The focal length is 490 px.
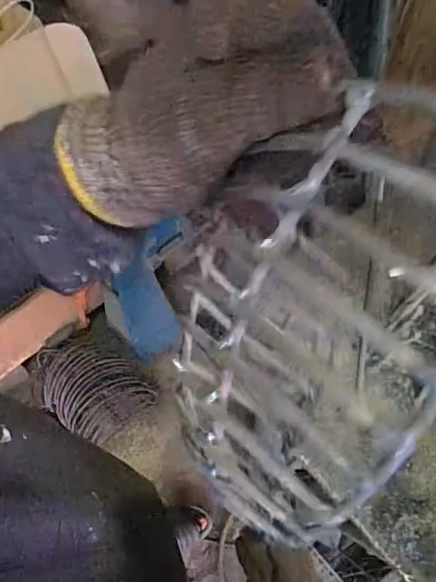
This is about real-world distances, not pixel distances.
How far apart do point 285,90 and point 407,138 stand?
45 millimetres

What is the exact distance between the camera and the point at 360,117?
17.6 cm

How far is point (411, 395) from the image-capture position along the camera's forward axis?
14.8cm

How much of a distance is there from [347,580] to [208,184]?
3.276 feet

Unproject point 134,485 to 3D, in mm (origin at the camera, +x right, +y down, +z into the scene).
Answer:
(-62, 145, 345)

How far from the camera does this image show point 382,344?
0.152 m

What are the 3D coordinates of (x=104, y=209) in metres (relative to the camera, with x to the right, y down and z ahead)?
(-0.059, -0.040, 0.269)

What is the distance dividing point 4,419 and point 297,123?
205 mm

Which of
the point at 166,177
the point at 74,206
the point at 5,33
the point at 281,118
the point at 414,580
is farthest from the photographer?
the point at 5,33

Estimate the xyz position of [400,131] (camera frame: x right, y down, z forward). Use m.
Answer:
(0.059, -0.049, 0.168)

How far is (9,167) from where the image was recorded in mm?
276

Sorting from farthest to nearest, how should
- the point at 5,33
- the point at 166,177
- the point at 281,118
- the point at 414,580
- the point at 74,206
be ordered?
the point at 5,33 → the point at 414,580 → the point at 74,206 → the point at 166,177 → the point at 281,118

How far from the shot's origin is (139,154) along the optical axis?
0.225 meters

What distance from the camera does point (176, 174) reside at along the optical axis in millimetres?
222

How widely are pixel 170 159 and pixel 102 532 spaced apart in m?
0.209

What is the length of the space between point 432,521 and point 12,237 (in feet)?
1.226

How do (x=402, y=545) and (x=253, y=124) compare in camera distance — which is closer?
(x=253, y=124)

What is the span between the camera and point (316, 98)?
18.2cm

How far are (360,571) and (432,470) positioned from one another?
69.8 cm

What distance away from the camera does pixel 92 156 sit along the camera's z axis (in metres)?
0.251

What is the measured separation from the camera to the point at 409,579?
344mm

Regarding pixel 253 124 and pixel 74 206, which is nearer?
pixel 253 124
